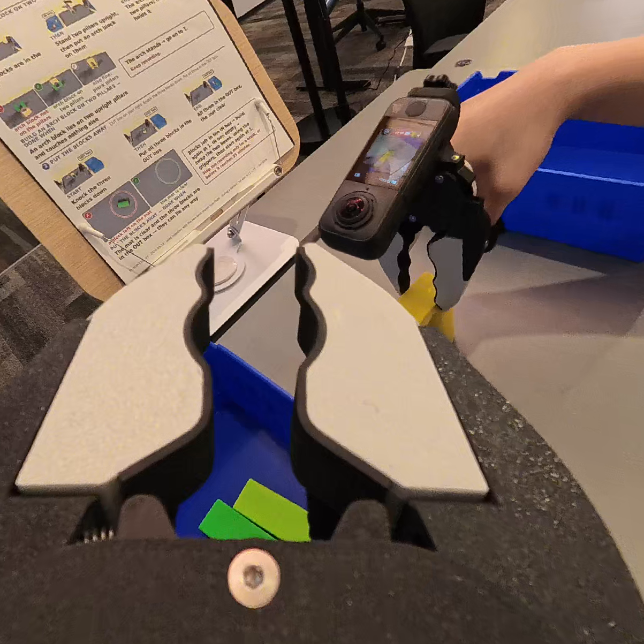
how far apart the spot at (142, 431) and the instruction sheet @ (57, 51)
around 47cm
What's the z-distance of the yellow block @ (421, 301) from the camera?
around 40cm
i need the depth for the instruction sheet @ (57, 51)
around 36cm
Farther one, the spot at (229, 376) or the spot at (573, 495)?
the spot at (229, 376)
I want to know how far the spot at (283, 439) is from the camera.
around 44cm
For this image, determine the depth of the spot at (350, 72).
around 282cm
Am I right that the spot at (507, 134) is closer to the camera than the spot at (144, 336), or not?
no
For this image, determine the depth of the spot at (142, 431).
around 7cm
